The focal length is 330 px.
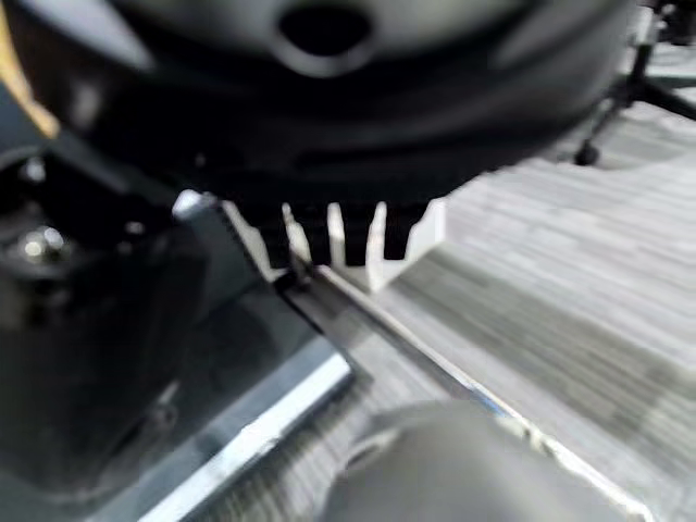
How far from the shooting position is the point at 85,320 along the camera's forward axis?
0.249ft

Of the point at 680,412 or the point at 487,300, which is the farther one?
the point at 487,300

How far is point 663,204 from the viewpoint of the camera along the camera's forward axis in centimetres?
73.2

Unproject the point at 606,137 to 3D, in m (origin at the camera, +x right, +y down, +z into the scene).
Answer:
(0.704, -0.370, 0.920)

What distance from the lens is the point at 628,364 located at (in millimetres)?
542

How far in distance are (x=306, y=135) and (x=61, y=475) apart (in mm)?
117

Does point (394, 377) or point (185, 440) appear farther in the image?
point (394, 377)

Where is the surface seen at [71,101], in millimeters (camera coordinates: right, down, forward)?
(-44, -27, 52)

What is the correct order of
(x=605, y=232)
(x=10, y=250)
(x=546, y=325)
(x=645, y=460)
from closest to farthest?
(x=10, y=250), (x=645, y=460), (x=546, y=325), (x=605, y=232)

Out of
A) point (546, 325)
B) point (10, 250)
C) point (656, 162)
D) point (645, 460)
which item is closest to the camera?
point (10, 250)

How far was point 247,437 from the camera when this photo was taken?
49.6cm

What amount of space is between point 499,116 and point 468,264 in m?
0.770

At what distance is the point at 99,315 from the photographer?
0.253ft

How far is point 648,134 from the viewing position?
0.885 meters

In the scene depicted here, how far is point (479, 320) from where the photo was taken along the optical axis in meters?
0.677

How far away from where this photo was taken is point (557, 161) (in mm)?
916

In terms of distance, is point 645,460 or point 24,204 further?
point 645,460

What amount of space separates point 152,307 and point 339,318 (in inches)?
26.29

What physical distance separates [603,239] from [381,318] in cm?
50.7

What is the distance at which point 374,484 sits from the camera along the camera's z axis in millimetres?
149

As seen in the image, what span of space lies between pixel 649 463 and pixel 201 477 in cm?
62.6

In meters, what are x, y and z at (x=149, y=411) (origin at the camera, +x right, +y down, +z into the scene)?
(-0.057, 0.040, 0.093)

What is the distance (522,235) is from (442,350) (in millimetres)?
357
